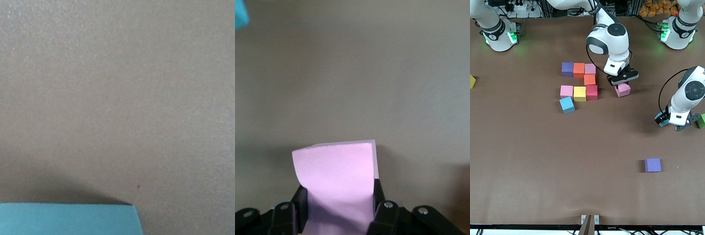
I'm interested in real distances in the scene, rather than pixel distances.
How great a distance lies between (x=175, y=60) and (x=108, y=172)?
0.056m

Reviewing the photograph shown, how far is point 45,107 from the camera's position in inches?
6.50

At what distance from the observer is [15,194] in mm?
168

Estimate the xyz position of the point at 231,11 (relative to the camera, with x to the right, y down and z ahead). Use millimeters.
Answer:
(45, -43, 166)

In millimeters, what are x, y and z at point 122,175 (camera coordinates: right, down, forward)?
(2, 26, 170)

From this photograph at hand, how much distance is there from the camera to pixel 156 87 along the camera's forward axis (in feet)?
0.548

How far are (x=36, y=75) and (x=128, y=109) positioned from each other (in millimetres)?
42

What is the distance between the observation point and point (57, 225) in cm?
14.3

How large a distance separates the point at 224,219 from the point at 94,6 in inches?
4.27

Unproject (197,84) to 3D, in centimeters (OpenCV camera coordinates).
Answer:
(3.3, -1.3, 16.8)

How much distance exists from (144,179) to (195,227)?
3.2 centimetres

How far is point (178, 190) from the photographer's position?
0.172 m

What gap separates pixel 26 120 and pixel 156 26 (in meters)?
0.068

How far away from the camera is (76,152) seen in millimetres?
168

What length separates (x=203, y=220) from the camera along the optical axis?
0.568 ft

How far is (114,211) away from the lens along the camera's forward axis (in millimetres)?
162

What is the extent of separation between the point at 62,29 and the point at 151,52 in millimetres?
38

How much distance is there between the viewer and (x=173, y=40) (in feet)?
0.544
